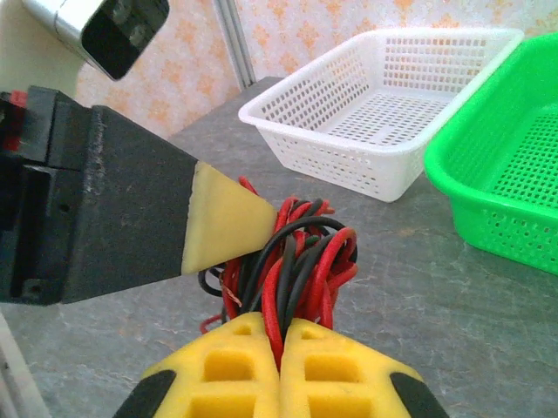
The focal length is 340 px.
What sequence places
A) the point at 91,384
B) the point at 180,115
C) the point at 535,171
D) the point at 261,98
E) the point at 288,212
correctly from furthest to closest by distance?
the point at 180,115
the point at 261,98
the point at 535,171
the point at 91,384
the point at 288,212

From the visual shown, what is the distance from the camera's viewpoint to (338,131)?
1.856 ft

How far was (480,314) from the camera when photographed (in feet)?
0.958

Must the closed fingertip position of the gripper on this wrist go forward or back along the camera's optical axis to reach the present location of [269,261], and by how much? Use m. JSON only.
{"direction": "forward", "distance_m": 0.020}

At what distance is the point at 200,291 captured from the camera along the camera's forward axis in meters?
0.385

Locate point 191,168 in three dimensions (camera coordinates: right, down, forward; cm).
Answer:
(-2.8, -1.2, 10.5)

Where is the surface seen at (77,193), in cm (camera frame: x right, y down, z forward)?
(-5.8, -0.3, 9.5)

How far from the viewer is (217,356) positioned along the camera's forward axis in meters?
0.071

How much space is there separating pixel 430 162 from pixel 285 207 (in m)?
0.222

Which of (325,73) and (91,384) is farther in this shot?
(325,73)

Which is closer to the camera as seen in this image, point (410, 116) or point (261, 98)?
point (261, 98)

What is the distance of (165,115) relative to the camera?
78.7cm

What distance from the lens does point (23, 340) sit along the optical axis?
1.282 feet

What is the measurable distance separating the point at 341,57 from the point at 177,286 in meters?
0.454

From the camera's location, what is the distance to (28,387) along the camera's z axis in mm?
341

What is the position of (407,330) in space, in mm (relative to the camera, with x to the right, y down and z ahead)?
(109, 109, 297)

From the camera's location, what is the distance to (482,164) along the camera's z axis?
1.284ft

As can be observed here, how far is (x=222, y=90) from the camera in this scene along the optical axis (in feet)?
2.894

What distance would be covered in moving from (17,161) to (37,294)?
0.038 meters

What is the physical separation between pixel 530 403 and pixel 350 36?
0.633 m

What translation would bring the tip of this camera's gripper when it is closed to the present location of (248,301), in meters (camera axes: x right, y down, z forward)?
(-0.011, -0.005, 0.015)

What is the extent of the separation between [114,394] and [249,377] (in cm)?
31.8

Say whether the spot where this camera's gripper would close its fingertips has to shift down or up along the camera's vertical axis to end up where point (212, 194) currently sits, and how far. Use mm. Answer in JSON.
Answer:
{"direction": "up", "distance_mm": 39}

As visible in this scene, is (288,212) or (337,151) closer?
(288,212)

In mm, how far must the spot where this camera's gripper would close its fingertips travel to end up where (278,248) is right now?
30

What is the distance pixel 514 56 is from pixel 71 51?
1.629 feet

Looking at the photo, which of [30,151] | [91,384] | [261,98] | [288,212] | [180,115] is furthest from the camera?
[180,115]
